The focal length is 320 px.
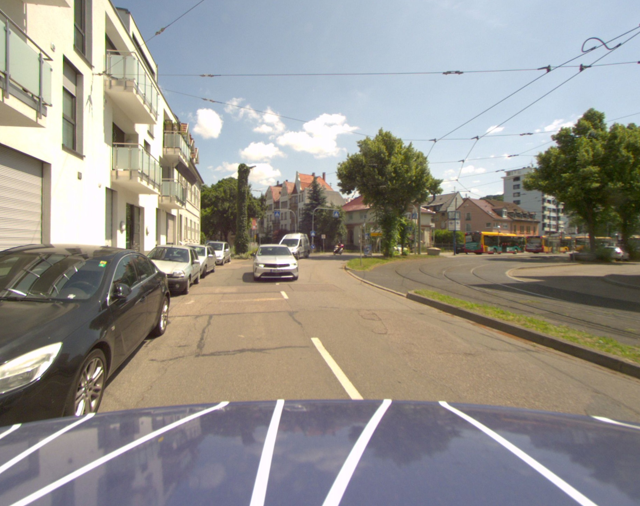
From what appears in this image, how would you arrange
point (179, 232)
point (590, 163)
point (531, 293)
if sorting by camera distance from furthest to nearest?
point (590, 163), point (179, 232), point (531, 293)

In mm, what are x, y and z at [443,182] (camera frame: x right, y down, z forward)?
(11264, -6664, 31263)

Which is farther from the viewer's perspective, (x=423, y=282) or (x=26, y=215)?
(x=423, y=282)

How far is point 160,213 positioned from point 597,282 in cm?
2293

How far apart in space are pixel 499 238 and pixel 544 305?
40208 mm

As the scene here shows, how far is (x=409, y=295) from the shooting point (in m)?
10.9

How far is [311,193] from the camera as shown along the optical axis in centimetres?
6155

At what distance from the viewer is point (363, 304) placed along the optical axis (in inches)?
352

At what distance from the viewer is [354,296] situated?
10.2 meters

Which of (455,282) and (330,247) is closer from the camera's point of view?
(455,282)

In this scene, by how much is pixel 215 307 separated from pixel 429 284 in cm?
935

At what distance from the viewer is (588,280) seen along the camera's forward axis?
58.5 feet

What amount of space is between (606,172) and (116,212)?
3840 cm

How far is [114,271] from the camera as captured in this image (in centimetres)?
356

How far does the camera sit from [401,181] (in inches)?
1120

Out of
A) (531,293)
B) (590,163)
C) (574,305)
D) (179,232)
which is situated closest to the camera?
(574,305)

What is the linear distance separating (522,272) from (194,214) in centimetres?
2662

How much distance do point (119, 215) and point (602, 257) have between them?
3900 centimetres

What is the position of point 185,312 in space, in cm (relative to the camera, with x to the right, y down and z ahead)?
(-329, 143, 734)

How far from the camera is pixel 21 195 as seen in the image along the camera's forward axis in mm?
6412

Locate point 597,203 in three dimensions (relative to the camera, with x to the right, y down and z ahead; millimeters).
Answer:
(25641, -4697, 33150)

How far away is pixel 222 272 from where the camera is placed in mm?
17069

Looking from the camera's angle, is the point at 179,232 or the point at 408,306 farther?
the point at 179,232
